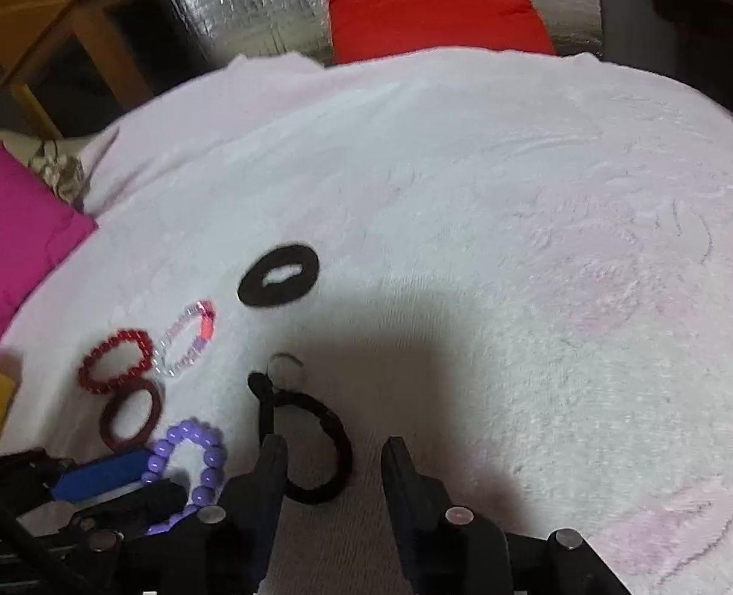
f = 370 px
Along the optical axis, what's the offset from the point at [377, 474] to the point at [124, 70]? Roughly is fine. Answer in a sentence. My estimate is 0.49 m.
depth from camera for the point at [473, 55]
Roughly is fine. Tell me briefly. 0.41 m, roughly.
the depth at the point at [236, 91]? Roughly is fine. Answer in a sentence. The camera is 0.45 m from the point at [236, 91].
Between the point at [473, 55] and the point at [377, 474], how far is it? Roughly is fine. Answer in a sentence. My estimate is 0.51 m.
What's the distance to the point at [141, 214] from the camera position? Roughly is fine. Answer in a sentence. The camera is 0.37 m from the point at [141, 214].
